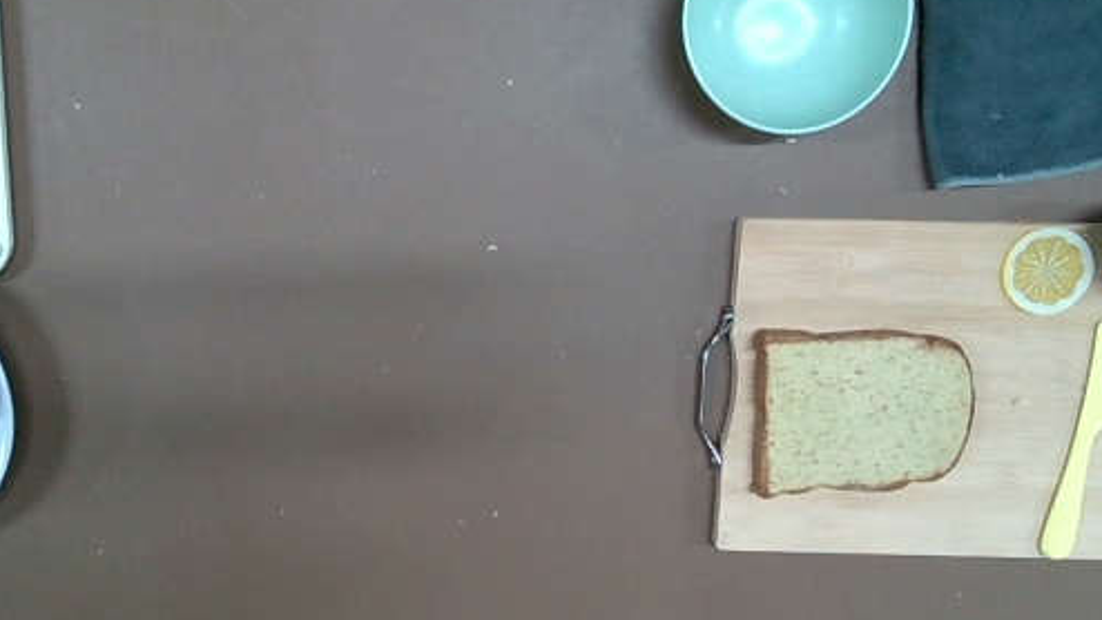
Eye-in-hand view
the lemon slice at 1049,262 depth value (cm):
56.6
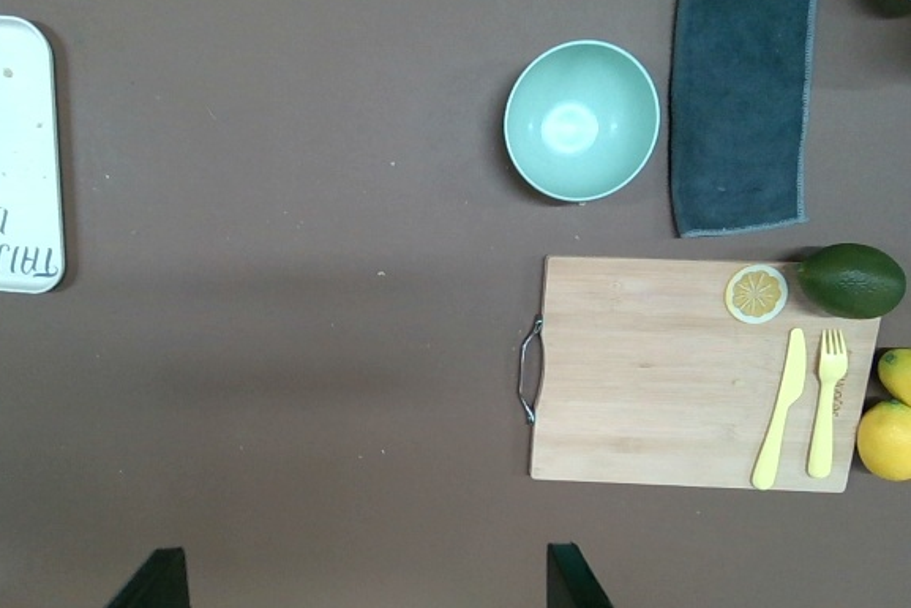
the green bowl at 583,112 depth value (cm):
56.6
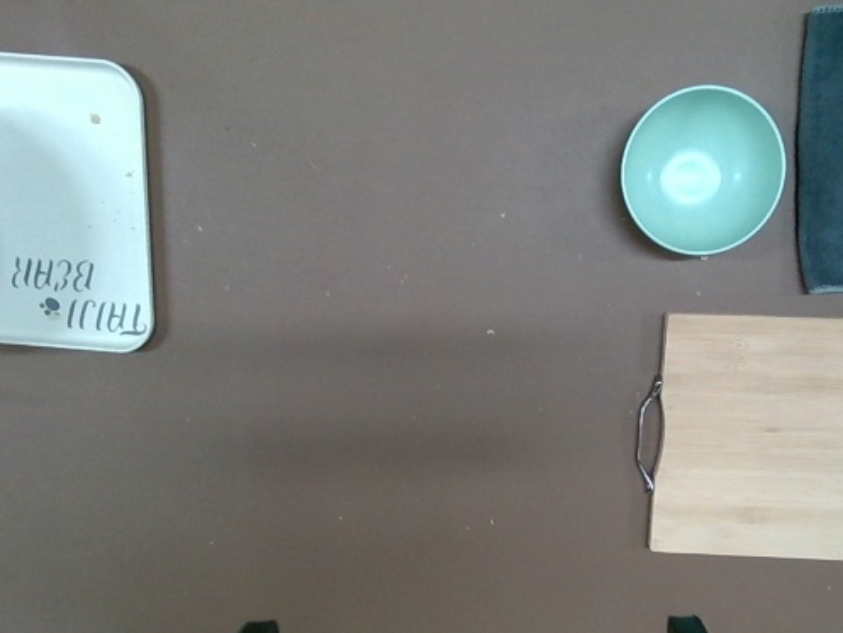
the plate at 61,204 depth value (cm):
61.8
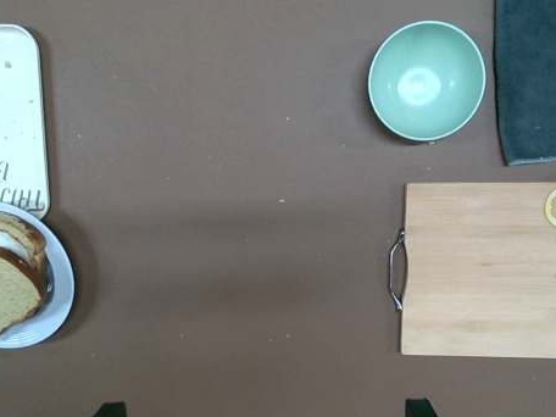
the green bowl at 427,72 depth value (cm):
58.2
